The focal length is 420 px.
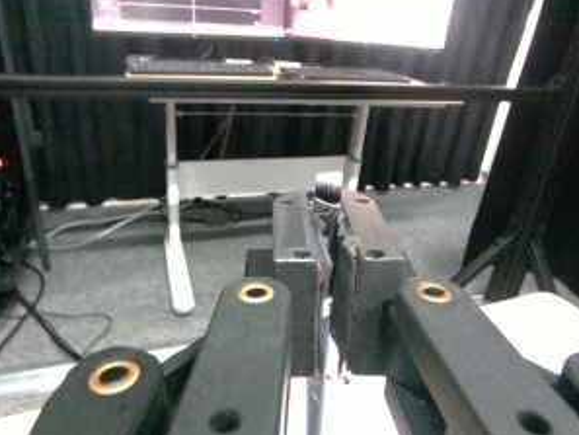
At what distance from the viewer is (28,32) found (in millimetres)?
1550

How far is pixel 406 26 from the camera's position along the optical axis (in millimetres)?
1504

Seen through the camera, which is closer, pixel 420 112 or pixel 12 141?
pixel 12 141

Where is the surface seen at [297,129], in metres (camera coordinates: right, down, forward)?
(0.035, -0.411, 1.981)

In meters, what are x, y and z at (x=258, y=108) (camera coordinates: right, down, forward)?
(-0.137, -0.478, 1.847)

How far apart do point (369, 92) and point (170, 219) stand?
0.90 m

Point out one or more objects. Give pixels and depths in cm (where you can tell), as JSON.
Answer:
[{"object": "black bar", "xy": [160, 82], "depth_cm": 87.6}, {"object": "keyboard", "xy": [199, 67], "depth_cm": 125.6}, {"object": "thin rod", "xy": [314, 408]}]

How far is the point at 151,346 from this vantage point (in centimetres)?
125.7

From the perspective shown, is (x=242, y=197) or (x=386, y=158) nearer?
(x=242, y=197)

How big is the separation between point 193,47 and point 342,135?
2.735 ft

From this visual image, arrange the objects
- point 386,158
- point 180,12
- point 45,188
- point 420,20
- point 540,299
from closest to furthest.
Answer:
1. point 540,299
2. point 180,12
3. point 420,20
4. point 45,188
5. point 386,158

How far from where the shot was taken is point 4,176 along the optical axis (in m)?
1.42

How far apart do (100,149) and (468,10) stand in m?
1.88

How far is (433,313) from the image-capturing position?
0.224ft

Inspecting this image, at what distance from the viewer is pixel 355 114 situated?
1650mm

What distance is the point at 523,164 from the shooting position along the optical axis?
136.2 cm

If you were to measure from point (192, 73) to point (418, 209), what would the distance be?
146.8 cm

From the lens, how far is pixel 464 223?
7.058ft
